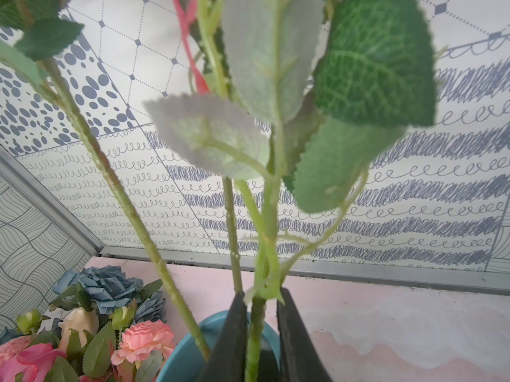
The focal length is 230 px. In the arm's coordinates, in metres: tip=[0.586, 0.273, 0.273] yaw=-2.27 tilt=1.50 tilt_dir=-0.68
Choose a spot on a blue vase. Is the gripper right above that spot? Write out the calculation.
Blue vase: at (182, 369)
Where the gripper would land: (260, 302)
Error right in the image ≈ -0.055 m
Error up in the image ≈ -0.001 m
Image right, in the arm's axes = (cos(yaw), sin(yaw)) = (cos(-2.27), sin(-2.27)) = (-0.644, -0.765)
Image up, in the arm's axes = (-sin(yaw), cos(yaw)) = (0.765, -0.644)
Move = error right · image right + error up · image up = -0.055 · (-0.644, -0.765) + (-0.001) · (0.765, -0.644) = (0.035, 0.043) m
Goal = tip + move = (0.586, 0.273) + (0.035, 0.043) = (0.621, 0.316) m
Length of the move = √(0.035² + 0.043²) = 0.055 m
Lined up (within 0.02 m)? 0.055 ≥ 0.02, so no
